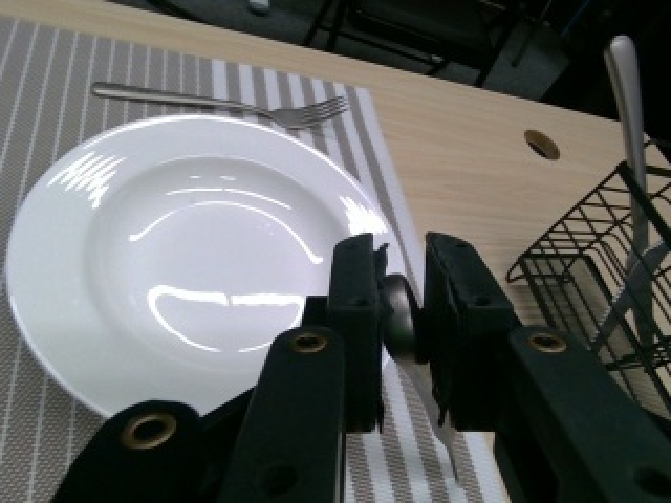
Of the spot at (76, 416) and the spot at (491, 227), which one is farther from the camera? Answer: spot at (491, 227)
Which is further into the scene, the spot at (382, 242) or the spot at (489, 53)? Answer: spot at (489, 53)
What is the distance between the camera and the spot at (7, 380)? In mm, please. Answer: 221
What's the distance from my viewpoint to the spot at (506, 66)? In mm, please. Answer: 2052
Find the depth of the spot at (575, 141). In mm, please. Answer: 546
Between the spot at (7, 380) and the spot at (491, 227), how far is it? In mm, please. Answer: 353
